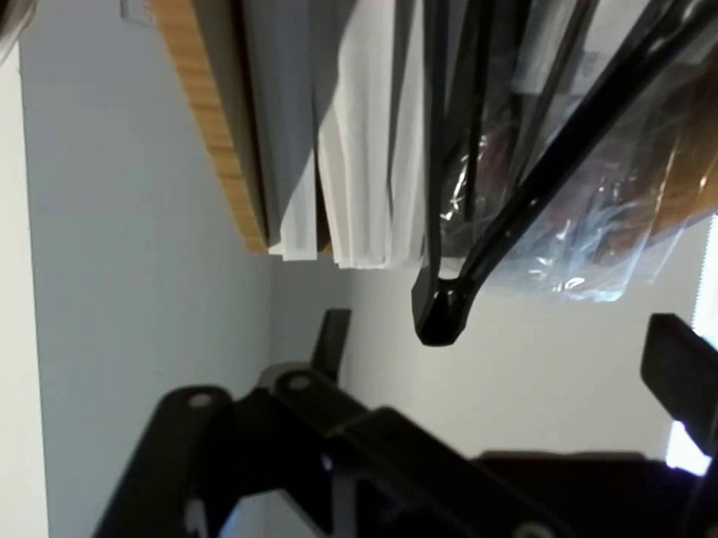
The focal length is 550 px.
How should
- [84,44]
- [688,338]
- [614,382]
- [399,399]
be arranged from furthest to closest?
[399,399] > [614,382] > [84,44] > [688,338]

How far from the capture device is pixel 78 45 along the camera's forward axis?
1.819 ft

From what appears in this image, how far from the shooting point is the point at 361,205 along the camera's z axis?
219 mm

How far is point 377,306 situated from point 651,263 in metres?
0.73

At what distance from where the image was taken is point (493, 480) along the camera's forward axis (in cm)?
7.7

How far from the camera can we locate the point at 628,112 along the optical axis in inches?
7.20

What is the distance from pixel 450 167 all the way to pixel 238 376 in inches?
32.50

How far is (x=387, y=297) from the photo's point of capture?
0.94 metres

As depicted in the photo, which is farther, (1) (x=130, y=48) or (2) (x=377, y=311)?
(2) (x=377, y=311)

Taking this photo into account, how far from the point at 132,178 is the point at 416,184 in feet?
1.74

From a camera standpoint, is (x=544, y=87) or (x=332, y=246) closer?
(x=544, y=87)

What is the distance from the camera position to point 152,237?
27.39 inches

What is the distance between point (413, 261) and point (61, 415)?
0.51 metres

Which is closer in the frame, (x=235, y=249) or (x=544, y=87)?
(x=544, y=87)

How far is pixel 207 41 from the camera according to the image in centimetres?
12.0

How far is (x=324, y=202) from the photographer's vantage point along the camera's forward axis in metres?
0.23

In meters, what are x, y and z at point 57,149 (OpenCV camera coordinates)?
(-0.287, -0.115, 0.547)

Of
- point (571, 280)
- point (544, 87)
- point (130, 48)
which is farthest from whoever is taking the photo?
point (130, 48)

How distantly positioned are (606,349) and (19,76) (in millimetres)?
832

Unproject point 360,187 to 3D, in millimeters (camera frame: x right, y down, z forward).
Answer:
(1, -31, 210)

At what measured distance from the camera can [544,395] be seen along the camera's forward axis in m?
0.90

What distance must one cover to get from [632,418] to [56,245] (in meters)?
0.85

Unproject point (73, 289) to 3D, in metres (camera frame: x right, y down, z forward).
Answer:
(-0.296, 0.022, 0.593)
